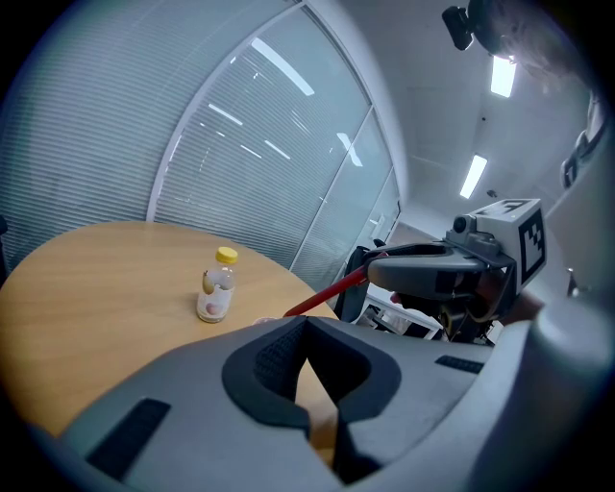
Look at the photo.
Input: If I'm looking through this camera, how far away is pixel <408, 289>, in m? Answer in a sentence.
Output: The distance from the camera to pixel <408, 289> is 0.097 meters.
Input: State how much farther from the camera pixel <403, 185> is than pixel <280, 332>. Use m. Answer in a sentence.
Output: Pixel <403, 185> is farther from the camera than pixel <280, 332> by 2.442 meters.
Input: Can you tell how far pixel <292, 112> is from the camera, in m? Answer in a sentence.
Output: The range from the camera to pixel <292, 112> is 0.710 meters.
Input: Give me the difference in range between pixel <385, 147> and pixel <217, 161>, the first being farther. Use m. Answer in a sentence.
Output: Along the viewing axis, pixel <385, 147> lies beyond pixel <217, 161> by 0.953 meters.
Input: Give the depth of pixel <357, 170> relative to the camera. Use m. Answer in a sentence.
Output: The depth at pixel <357, 170> is 1.392 meters.
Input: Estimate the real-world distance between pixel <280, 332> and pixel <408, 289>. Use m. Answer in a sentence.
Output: The Euclidean distance from pixel <280, 332> to pixel <408, 289> measures 0.099 meters.
